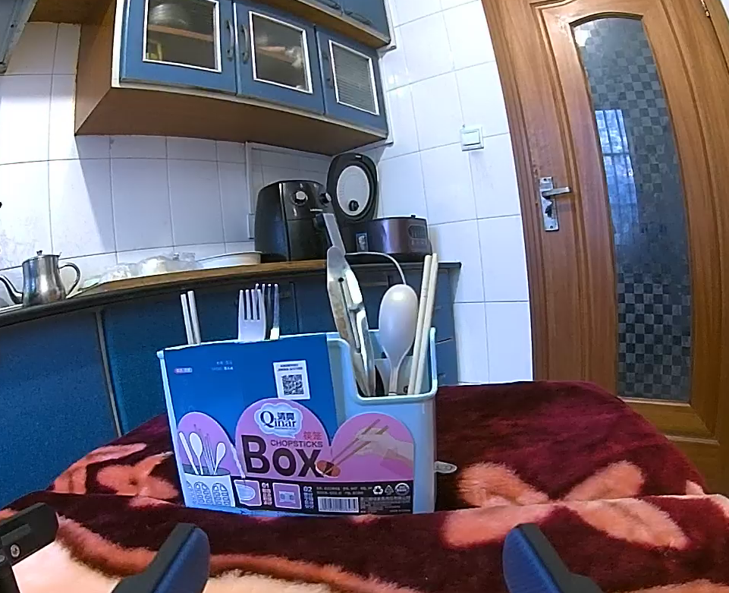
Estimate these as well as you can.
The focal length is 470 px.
Give the depth of the spot at pixel column 514, row 462 relative to the camera. Use m. Just the number.

0.32

Who's closer to the camera, the spot at pixel column 340, row 102 or the spot at pixel column 53, row 157?

spot at pixel column 53, row 157

how far the spot at pixel column 133, row 179 from the spot at pixel column 255, row 255
Use m. Just the number.

0.47

